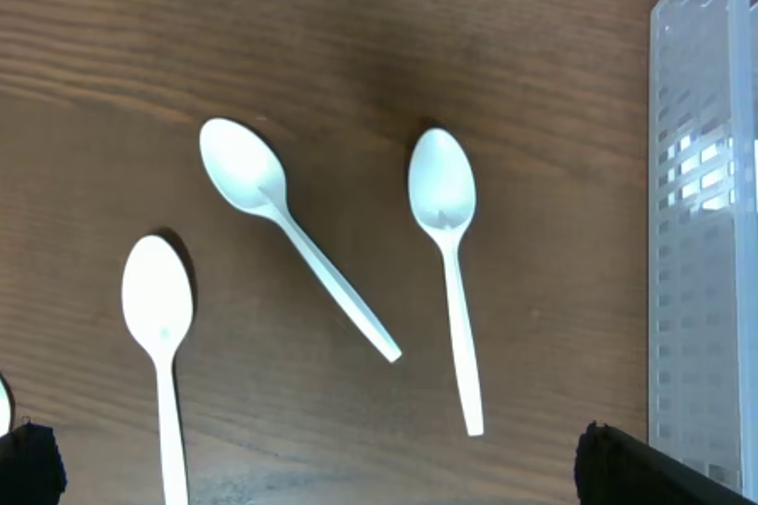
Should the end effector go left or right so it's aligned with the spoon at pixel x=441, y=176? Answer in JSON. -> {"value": "right"}
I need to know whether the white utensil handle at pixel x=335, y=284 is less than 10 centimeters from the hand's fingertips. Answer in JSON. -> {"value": false}
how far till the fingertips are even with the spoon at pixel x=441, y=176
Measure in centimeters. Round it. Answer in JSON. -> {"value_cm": 23}
